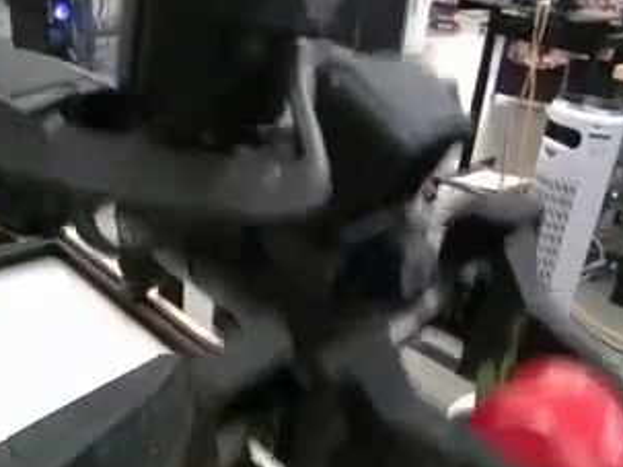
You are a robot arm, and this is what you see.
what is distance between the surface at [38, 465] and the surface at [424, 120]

6.8 inches

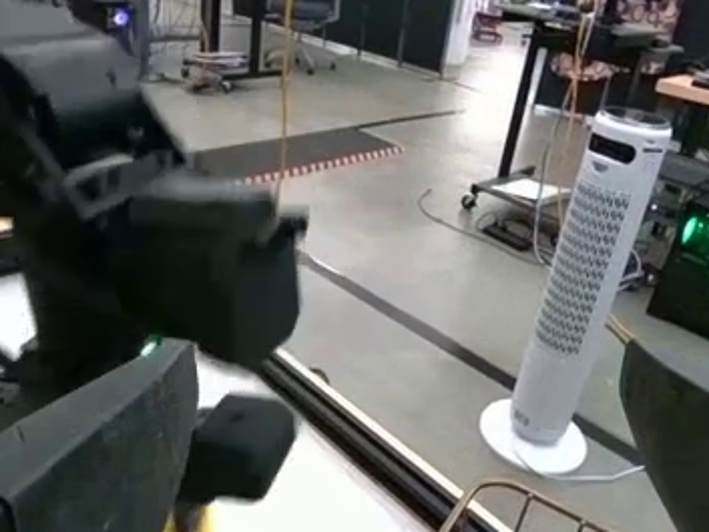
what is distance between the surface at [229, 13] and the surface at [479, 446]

182.8 inches

